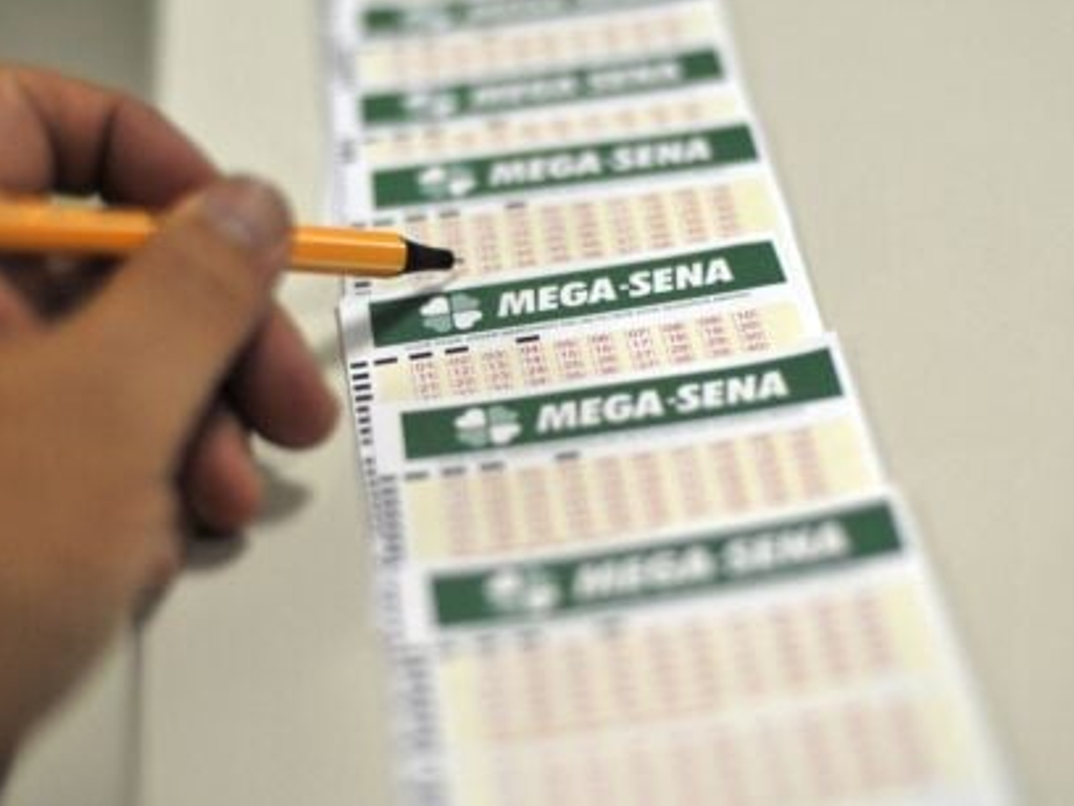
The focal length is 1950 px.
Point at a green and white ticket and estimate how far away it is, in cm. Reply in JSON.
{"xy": [609, 409], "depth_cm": 32.4}
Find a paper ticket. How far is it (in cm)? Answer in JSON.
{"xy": [622, 491], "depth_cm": 31.4}
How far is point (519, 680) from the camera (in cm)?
29.7
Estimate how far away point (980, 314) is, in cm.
33.3
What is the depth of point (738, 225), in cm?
34.7
